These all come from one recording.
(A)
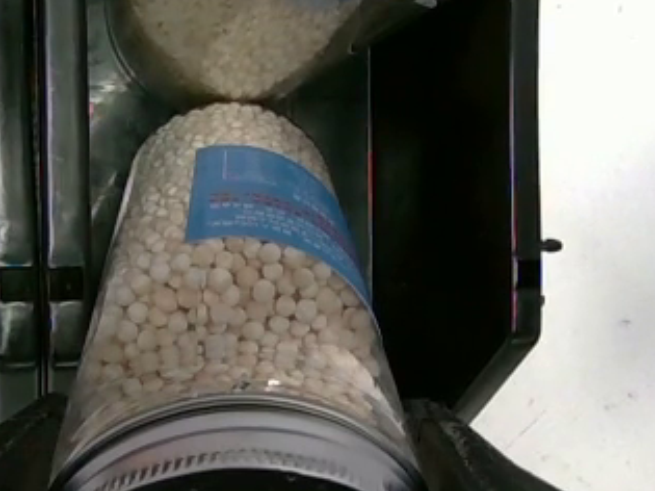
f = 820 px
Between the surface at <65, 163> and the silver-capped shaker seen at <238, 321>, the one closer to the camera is the silver-capped shaker seen at <238, 321>.
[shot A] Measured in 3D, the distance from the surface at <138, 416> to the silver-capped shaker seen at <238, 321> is 2.4 centimeters.
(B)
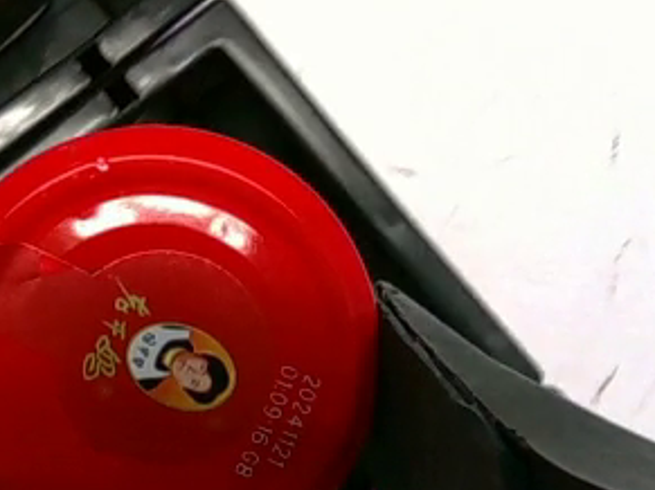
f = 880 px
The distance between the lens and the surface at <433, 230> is 29.8 centimeters.
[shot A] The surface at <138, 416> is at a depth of 10.0 centimeters.
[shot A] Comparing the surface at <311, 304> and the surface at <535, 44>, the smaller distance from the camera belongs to the surface at <311, 304>.
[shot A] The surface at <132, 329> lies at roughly 12.3 centimeters from the camera.
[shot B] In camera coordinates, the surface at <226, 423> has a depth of 12.0 centimeters.
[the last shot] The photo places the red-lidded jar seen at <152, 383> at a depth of 11.7 centimeters.
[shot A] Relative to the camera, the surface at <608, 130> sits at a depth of 31.5 centimeters.
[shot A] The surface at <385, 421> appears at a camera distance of 11.0 centimeters.
